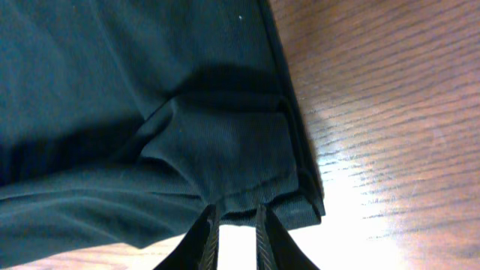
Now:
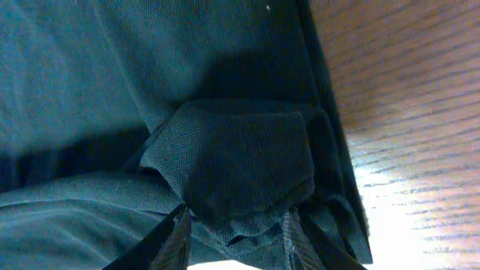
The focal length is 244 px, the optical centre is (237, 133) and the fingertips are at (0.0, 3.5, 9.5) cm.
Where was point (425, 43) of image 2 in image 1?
[354, 47]
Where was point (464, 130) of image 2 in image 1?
[383, 110]
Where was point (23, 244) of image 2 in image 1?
[22, 230]
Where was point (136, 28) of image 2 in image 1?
[131, 30]
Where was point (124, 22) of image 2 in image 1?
[120, 25]
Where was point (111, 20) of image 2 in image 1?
[109, 23]
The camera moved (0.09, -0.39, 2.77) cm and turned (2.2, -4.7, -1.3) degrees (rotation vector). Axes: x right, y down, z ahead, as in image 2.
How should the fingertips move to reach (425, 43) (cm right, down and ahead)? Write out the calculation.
Match in image 1: (354, 47)
Lens distortion: small
Without the rotation = (354, 47) rotated by (-2.2, 4.7, 1.3) degrees = (380, 57)
Disparity in x = 380 − 425 = -45 px
Pixels from centre = 380 − 237 = 143 px
Depth = (focal length × move right − pixels from centre × move ahead) / disparity = (244 × 0.09 − 143 × 2.77) / (-45) = (21.96 − 396.11) / (-45) = -374.15 / (-45) = 8.3 cm
Right of the camera = (x − centre x) × depth / focal length = (425 − 237) × 8.3 / 244 = 6.4 cm
Down from the camera = (y − centre y) × depth / focal length = (43 − 133) × 8.3 / 244 = -3.1 cm
Offset = (right, down, depth) − fingertips = (6.4, -3.1, 8.3) − (0.0, 3.5, 9.5) = (6.4, -6.6, -1.2) cm
Between the fingers? no
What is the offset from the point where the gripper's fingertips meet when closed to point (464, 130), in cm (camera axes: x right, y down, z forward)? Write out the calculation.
Match in image 1: (383, 110)
Lens distortion: small
Without the rotation = (383, 110) rotated by (-2.2, 4.7, 1.3) degrees = (412, 122)
Disparity in x = 412 − 464 = -52 px
Pixels from centre = 412 − 237 = 175 px
Depth = (focal length × move right − pixels from centre × move ahead) / disparity = (244 × 0.09 − 175 × 2.77) / (-52) = (21.96 − 484.75) / (-52) = -462.79 / (-52) = 8.9 cm
Right of the camera = (x − centre x) × depth / focal length = (464 − 237) × 8.9 / 244 = 8.3 cm
Down from the camera = (y − centre y) × depth / focal length = (130 − 133) × 8.9 / 244 = -0.1 cm
Offset = (right, down, depth) − fingertips = (8.3, -0.1, 8.9) − (0.0, 3.5, 9.5) = (8.3, -3.6, -0.6) cm
Between the fingers? no
